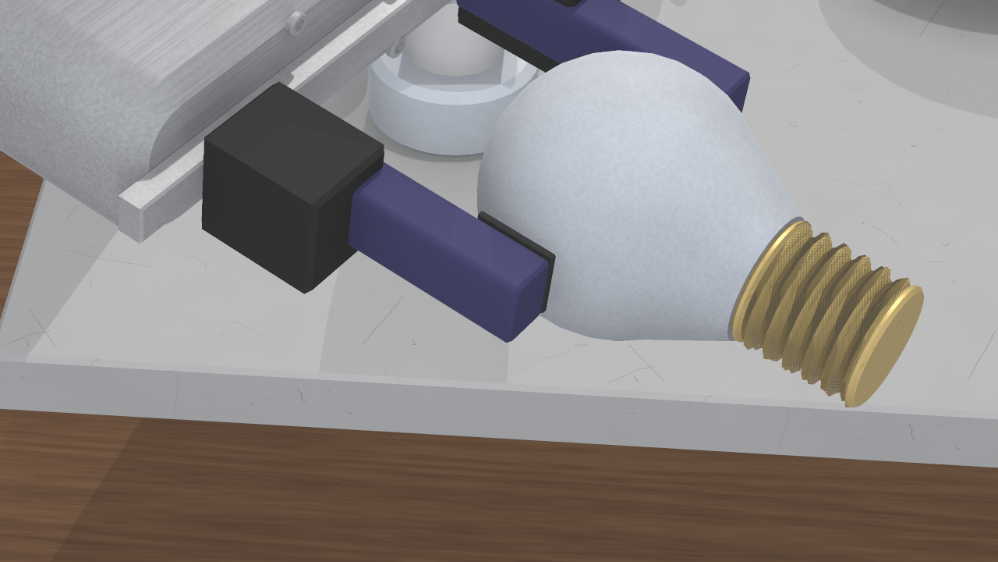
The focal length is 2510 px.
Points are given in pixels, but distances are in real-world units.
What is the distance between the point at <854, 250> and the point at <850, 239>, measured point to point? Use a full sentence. Measured in 3D, the distance from the point at <854, 250> to the point at <850, 239> is 0.3 inches.
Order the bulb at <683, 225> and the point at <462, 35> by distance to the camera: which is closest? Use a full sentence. When the bulb at <683, 225> and the point at <462, 35> are compared by distance to the camera, the closer is the bulb at <683, 225>.
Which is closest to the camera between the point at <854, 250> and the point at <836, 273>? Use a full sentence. Of the two, the point at <854, 250> and the point at <836, 273>, the one nearest the camera is the point at <836, 273>.
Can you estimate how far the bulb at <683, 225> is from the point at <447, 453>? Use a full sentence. Measured in 3D, the distance from the point at <447, 453> to the bulb at <683, 225> is 66.3 inches.
